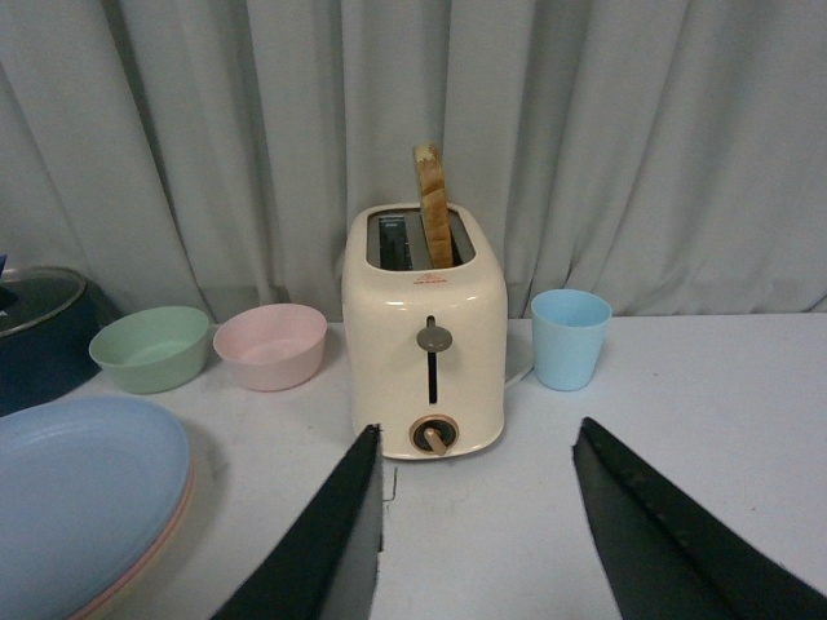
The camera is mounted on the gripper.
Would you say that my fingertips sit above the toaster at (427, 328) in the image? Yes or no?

No.

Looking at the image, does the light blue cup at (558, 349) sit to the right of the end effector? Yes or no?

Yes.

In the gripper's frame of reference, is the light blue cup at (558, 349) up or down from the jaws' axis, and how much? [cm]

Down by 20.2 cm.

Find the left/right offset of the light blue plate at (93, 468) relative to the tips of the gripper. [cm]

Left by 27.8 cm.

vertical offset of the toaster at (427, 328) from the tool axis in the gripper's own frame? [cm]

Down by 11.3 cm.

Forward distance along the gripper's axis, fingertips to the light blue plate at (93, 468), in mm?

230 mm.

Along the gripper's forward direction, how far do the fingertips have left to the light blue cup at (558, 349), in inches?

13.0 in.

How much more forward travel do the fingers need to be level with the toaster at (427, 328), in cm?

22.3 cm.

